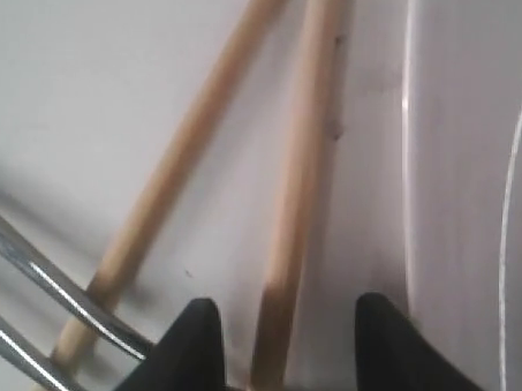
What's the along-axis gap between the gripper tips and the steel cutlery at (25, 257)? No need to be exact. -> 1 inch
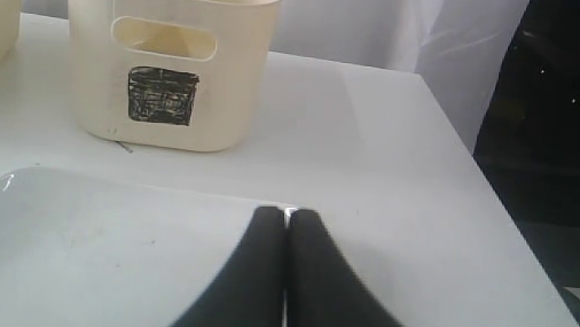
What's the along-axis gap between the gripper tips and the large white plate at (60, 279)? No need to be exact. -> 8 inches
